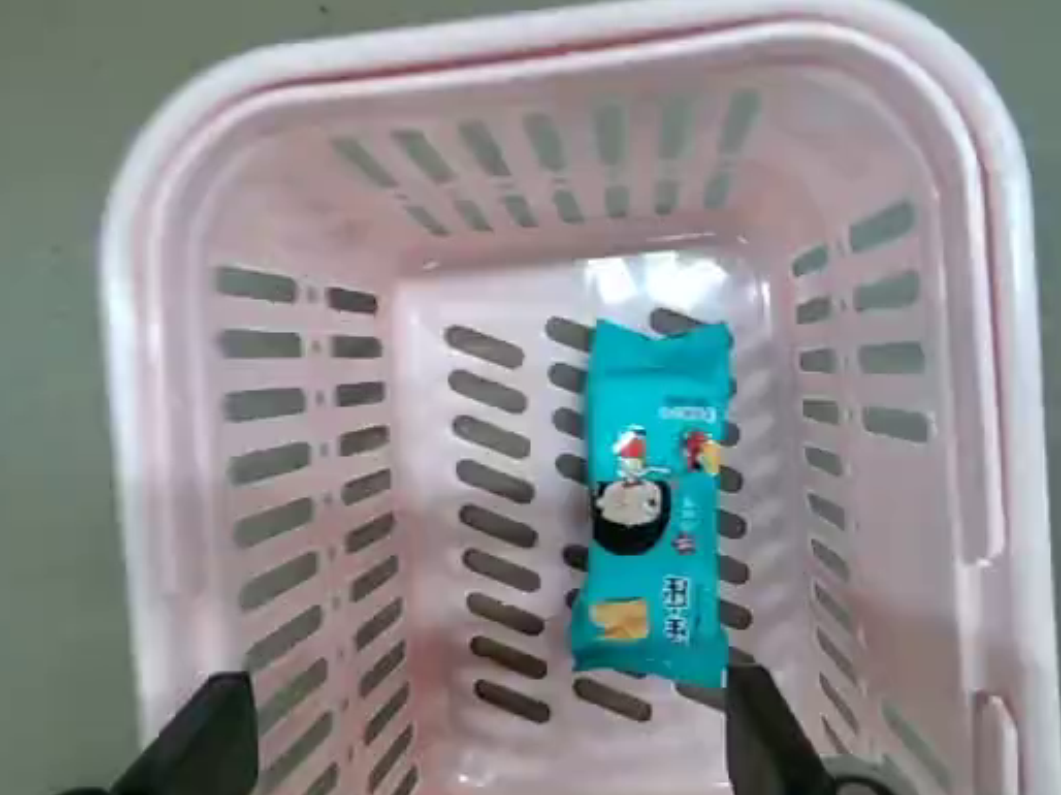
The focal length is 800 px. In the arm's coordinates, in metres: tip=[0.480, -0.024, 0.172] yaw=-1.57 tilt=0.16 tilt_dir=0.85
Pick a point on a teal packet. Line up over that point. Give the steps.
Teal packet: pixel (655, 391)
Where the gripper would land: (571, 524)
Error right in the image ≈ 0.034 m
Error up in the image ≈ 0.054 m
Image right, in the arm's axes = (cos(yaw), sin(yaw)) = (cos(-1.57), sin(-1.57)) = (0.001, -1.000)
Image up, in the arm's axes = (-sin(yaw), cos(yaw)) = (1.000, 0.001)
Move = error right × image right + error up × image up = 0.034 × (0.001, -1.000) + 0.054 × (1.000, 0.001) = (0.054, -0.034) m
Goal = tip + move = (0.480, -0.024) + (0.054, -0.034) = (0.534, -0.058) m
Length of the move = √(0.054² + (-0.034)²) = 0.064 m
Already lined up (within 0.02 m)? 0.064 ≥ 0.02, so no
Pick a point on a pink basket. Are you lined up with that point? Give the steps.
Pink basket: pixel (370, 236)
Where the gripper would land: (571, 524)
Error right in the image ≈ -0.064 m
Error up in the image ≈ 0.108 m
Image right, in the arm's axes = (cos(yaw), sin(yaw)) = (cos(-1.57), sin(-1.57)) = (0.001, -1.000)
Image up, in the arm's axes = (-sin(yaw), cos(yaw)) = (1.000, 0.001)
Move = error right × image right + error up × image up = -0.064 × (0.001, -1.000) + 0.108 × (1.000, 0.001) = (0.108, 0.064) m
Goal = tip + move = (0.480, -0.024) + (0.108, 0.064) = (0.588, 0.040) m
Length of the move = √(0.108² + 0.064²) = 0.126 m
Lined up (within 0.02 m)? 0.126 ≥ 0.02, so no
